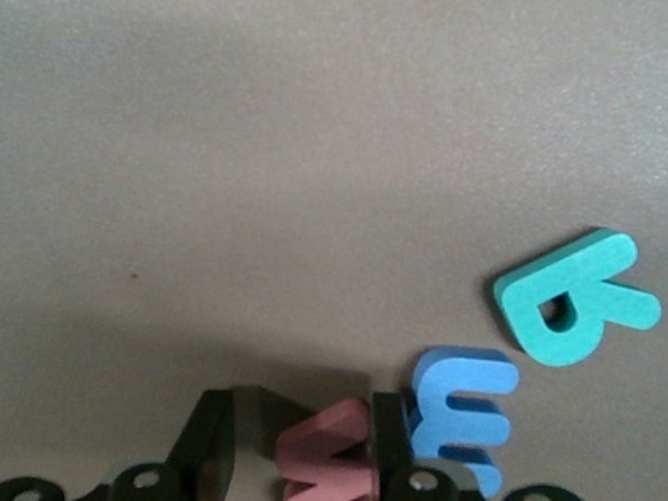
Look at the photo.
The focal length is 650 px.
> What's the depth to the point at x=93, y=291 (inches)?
Somewhere near 6 inches.
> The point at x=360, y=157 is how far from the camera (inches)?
I'd estimate 6 inches.
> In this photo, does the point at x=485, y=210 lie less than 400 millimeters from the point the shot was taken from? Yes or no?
yes
